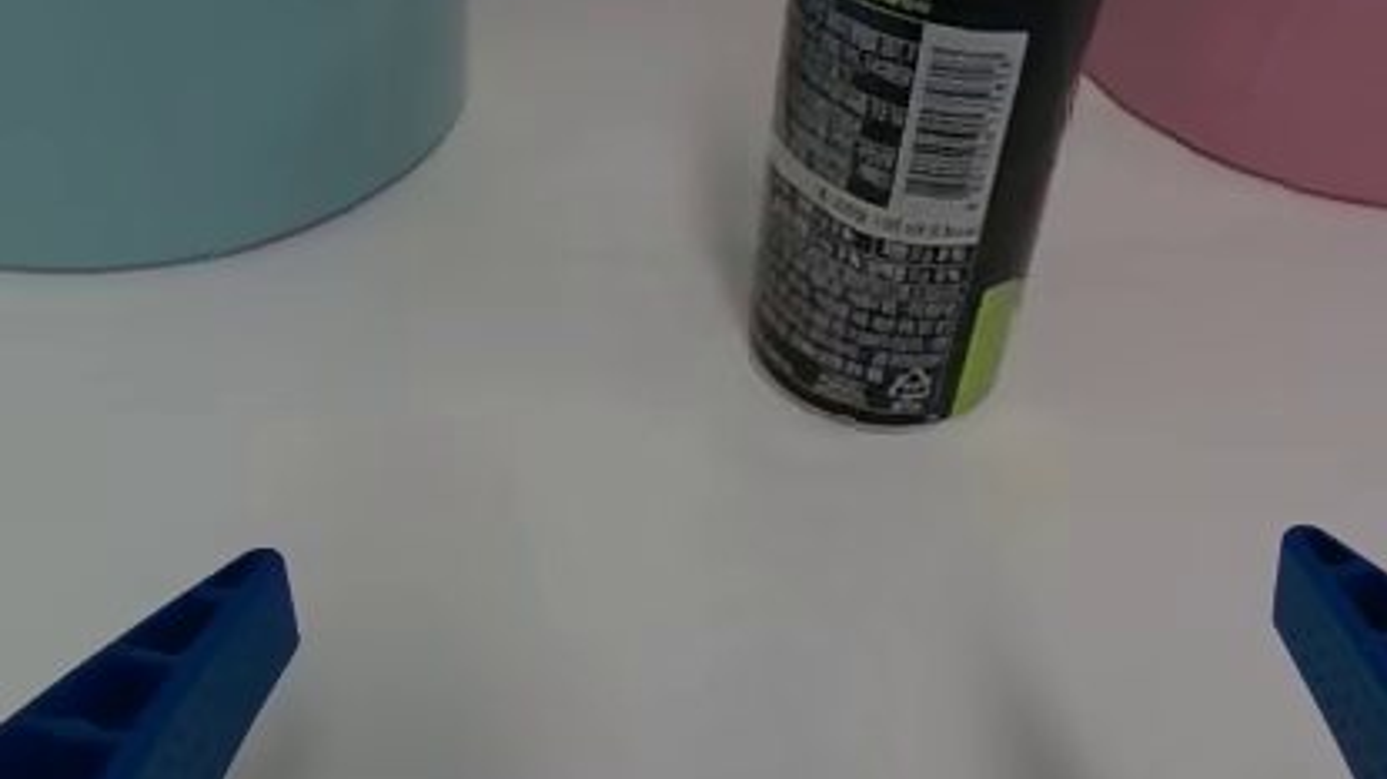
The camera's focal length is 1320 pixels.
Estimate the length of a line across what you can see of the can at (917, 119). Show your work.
Actual size ≈ 4.9 cm
Edges: (775, 93), (1058, 145)
Size in the image = sqrt((1058 - 775)^2 + (145 - 93)^2) = 288 px
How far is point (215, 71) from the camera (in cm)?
24.0
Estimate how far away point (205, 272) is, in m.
0.262
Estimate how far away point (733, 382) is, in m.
0.253
